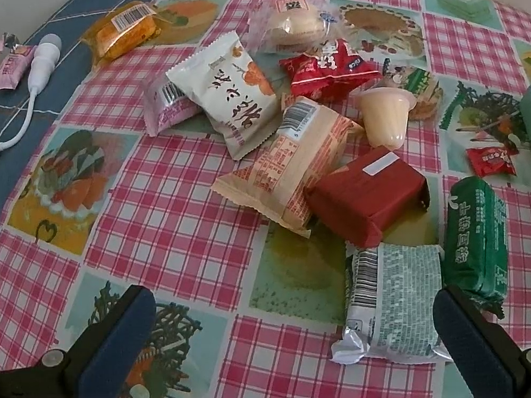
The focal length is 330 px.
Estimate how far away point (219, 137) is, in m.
0.247
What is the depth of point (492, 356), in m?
0.064
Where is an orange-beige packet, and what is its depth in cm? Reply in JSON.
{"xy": [295, 164], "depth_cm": 18.8}
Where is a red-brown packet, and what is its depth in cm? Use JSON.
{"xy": [369, 196], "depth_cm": 17.4}
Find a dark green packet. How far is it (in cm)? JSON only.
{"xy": [478, 239], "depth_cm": 15.6}
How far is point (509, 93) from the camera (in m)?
0.269
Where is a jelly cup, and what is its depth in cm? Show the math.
Location: (385, 114)
Endpoints: (358, 112), (408, 121)
Size in pixels = √((408 − 358)² + (121 − 112)²) = 51 px
Actual size ≈ 3.6 cm
Depth = focal length × actual size ÷ size in pixels = 330 × 3.6 ÷ 51 = 23.3 cm
